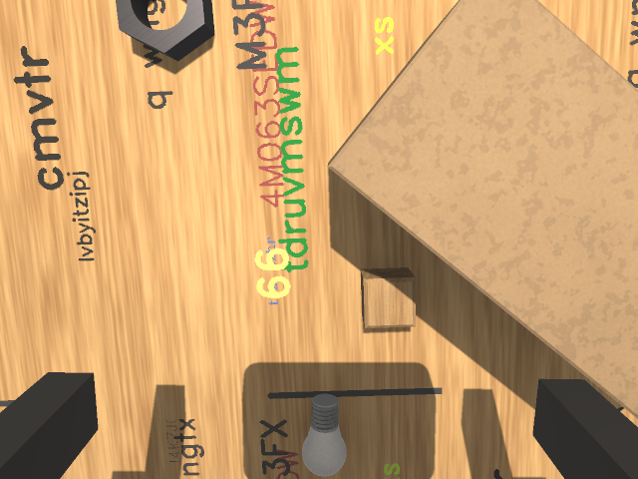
> Could you check if the nut at column 170, row 39 is closer to the camera than 20 inches? Answer yes or no.
yes
> Straight-line distance, the nut at column 170, row 39 to the cube at column 388, row 297 in inches? Number only.
5.0
> Is it the surface at column 359, row 196 or the box at column 517, row 177 that's farther from the camera?
surface at column 359, row 196
> Depth reading at the bulb at column 324, row 438 in inches? Number only.
8.2
> the cube at column 388, row 297 or the surface at column 118, row 443 nearer to camera
cube at column 388, row 297
> Is the surface at column 535, row 215 farther from the camera than the surface at column 213, row 42, or is it the other way around?
surface at column 213, row 42
> Compared with the surface at column 510, row 454, is the surface at column 387, row 157 closer to the camera? Answer yes or no.
yes
